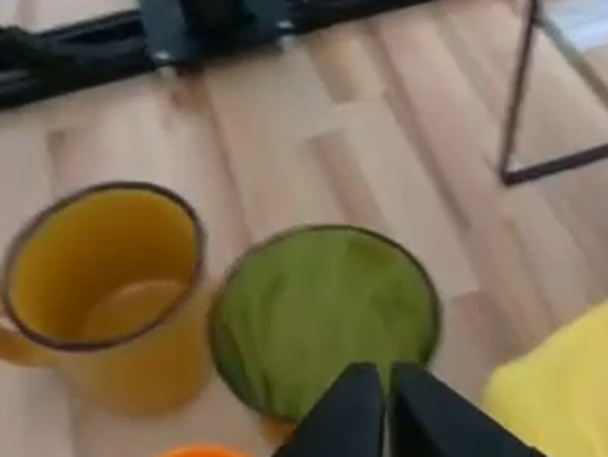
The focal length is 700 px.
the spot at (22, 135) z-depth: 59.2 centimetres.
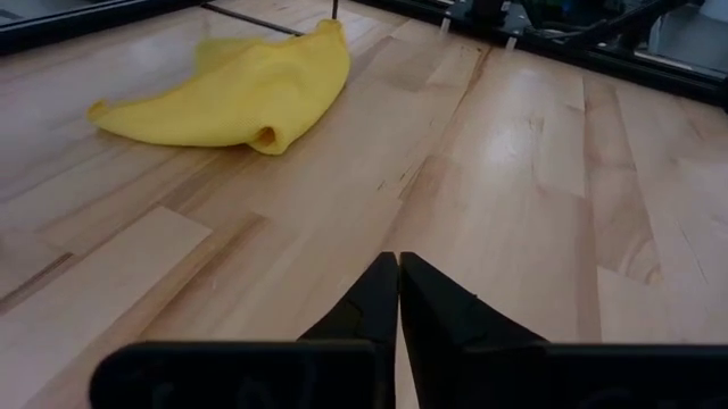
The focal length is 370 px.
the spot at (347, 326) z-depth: 6.3 centimetres.
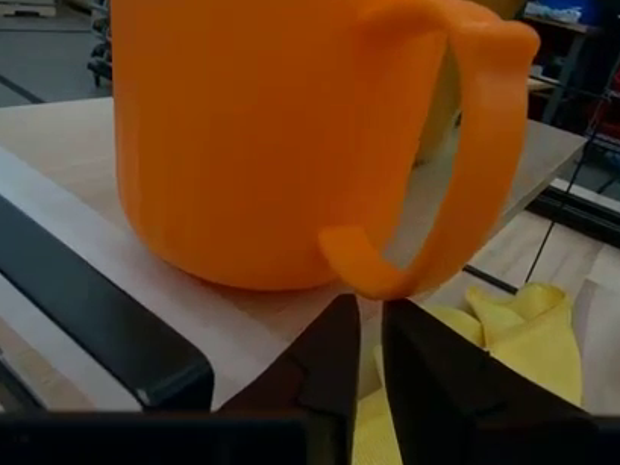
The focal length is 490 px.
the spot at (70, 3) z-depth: 447.9 centimetres.
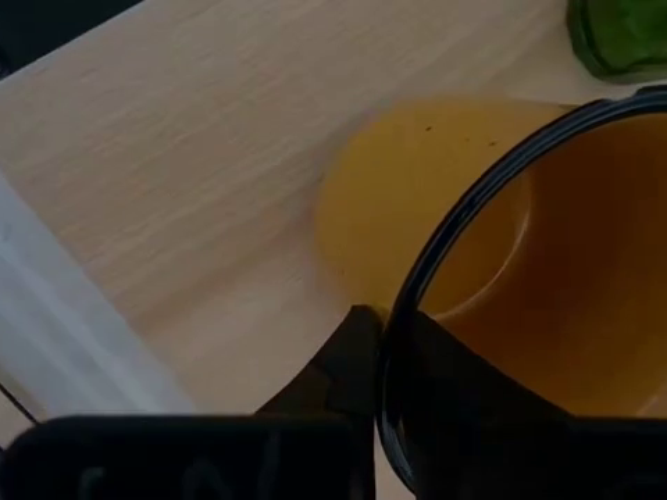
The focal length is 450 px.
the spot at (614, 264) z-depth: 14.6 centimetres.
